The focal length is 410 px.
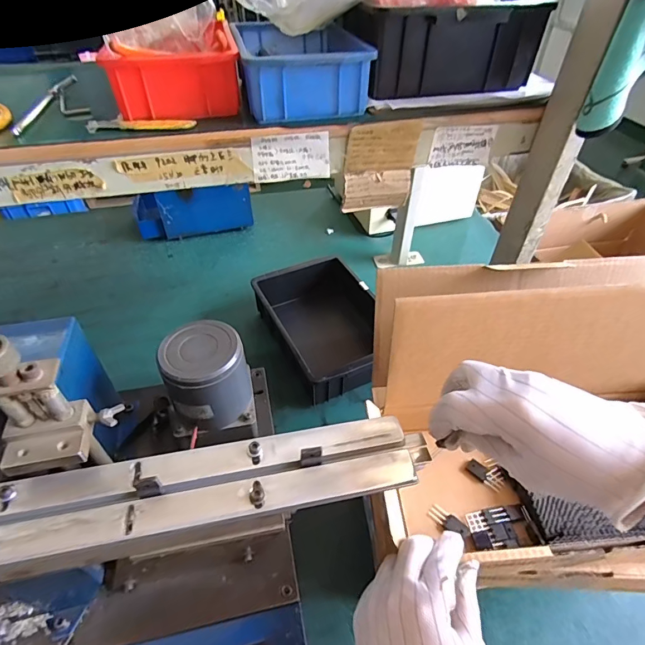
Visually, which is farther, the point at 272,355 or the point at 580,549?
the point at 272,355

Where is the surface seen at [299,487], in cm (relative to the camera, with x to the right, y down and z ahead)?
(-1.6, 11.6, 29.1)

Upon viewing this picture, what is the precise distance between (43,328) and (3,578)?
19.6 centimetres

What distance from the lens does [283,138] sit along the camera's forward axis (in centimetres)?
43.2

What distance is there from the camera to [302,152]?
17.68 inches

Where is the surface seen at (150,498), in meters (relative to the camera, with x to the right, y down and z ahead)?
(-0.118, 0.121, 0.284)

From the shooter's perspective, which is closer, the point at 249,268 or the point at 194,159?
the point at 194,159

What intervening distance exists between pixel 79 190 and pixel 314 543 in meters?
0.55

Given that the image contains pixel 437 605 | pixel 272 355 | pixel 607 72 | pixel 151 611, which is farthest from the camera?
pixel 272 355

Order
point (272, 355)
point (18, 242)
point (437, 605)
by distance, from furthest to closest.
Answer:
point (18, 242) > point (272, 355) > point (437, 605)

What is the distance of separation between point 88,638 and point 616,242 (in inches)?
77.52

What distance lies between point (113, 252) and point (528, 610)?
1.08 meters

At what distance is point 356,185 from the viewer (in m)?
0.49

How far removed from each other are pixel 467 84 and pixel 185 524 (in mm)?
521

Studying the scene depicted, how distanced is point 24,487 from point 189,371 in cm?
13.9

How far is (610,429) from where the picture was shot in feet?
0.81

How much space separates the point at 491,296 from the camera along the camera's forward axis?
1.262ft

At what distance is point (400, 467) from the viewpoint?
0.991 ft

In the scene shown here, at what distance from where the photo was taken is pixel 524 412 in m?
0.25

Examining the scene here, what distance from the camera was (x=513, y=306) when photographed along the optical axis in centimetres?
39.3

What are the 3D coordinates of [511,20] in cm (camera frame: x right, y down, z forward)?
(19.5, -31.1, 42.6)

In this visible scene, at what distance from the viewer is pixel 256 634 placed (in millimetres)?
348

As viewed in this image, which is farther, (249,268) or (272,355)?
(249,268)
